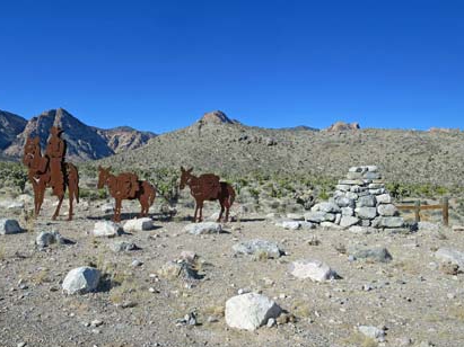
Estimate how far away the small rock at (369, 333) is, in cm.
618.0
